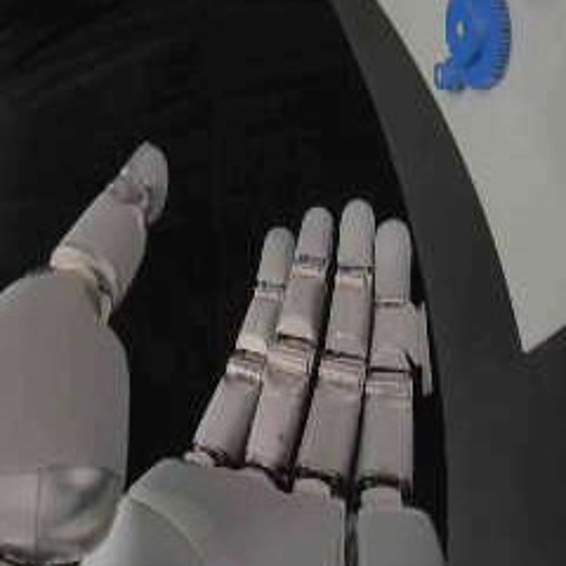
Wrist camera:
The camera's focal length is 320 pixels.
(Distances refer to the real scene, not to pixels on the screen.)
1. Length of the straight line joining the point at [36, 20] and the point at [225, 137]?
~116.0 cm.
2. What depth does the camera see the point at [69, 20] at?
~102.2 cm.
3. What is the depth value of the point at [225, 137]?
~77.1 cm.
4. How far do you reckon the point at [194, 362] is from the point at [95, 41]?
~112.8 cm.
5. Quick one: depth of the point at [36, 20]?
~96.2 cm.
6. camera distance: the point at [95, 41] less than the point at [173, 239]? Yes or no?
No.
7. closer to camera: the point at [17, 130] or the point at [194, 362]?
The point at [194, 362].
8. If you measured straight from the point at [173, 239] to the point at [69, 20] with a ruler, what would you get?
~114.2 cm.
